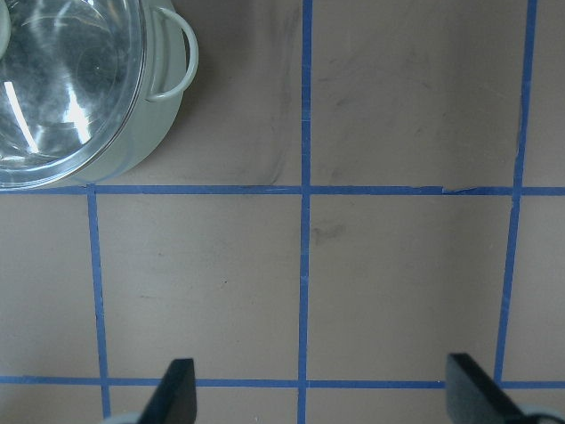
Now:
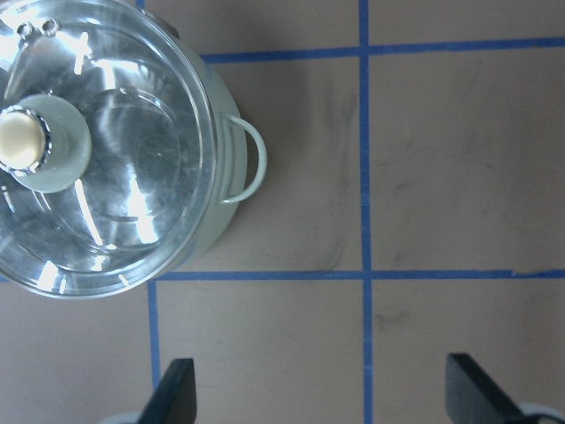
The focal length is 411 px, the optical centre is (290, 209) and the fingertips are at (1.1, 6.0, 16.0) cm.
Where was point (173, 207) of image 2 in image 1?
[109, 110]
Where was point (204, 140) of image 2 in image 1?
[132, 29]
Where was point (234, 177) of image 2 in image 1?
[168, 77]
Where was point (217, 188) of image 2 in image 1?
[147, 81]
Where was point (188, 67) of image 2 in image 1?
out of view
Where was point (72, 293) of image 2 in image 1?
out of view
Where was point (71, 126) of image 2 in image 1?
out of view
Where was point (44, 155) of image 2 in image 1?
out of view
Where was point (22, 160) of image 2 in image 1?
out of view
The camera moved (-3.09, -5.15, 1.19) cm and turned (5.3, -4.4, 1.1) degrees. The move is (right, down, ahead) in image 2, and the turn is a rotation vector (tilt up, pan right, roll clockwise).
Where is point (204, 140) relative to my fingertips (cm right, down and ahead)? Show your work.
Match in image 1: (132, 29)
Lens distortion: small
With the camera's turn undone = (132, 29) rotated by (-5.3, 4.4, -1.1) degrees = (169, 79)
Parallax in y = 79 - 140 = -61 px
Pixels from centre = 79 - 209 = -130 px
Depth = (focal length × move down - pixels from centre × move ahead) / parallax = (411 × (-5.15) - (-130) × 1.19) / (-61) = (-2116.65 - (-154.7)) / (-61) = -1961.95 / (-61) = 32.2 cm
Right of the camera = (x - centre x) × depth / focal length = (204 - 290) × 32.2 / 411 = -6.7 cm
Down from the camera = (y - centre y) × depth / focal length = (140 - 209) × 32.2 / 411 = -5.4 cm
Offset = (right, down, depth) - fingertips = (-6.7, -5.4, 32.2) - (1.1, 6.0, 16.0) = (-7.8, -11.4, 16.2) cm
Would the fingertips close on that exact spot? no
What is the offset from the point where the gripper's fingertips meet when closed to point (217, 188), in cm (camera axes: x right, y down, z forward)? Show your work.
Match in image 1: (147, 81)
Lens distortion: small
With the camera's turn undone = (147, 81) rotated by (-5.3, 4.4, -1.1) degrees = (182, 126)
Parallax in y = 126 - 188 = -62 px
Pixels from centre = 126 - 209 = -83 px
Depth = (focal length × move down - pixels from centre × move ahead) / parallax = (411 × (-5.15) - (-83) × 1.19) / (-62) = (-2116.65 - (-98.77)) / (-62) = -2017.88 / (-62) = 32.5 cm
Right of the camera = (x - centre x) × depth / focal length = (217 - 290) × 32.5 / 411 = -5.8 cm
Down from the camera = (y - centre y) × depth / focal length = (188 - 209) × 32.5 / 411 = -1.7 cm
Offset = (right, down, depth) - fingertips = (-5.8, -1.7, 32.5) - (1.1, 6.0, 16.0) = (-6.9, -7.7, 16.5) cm
Would the fingertips close on that exact spot? no
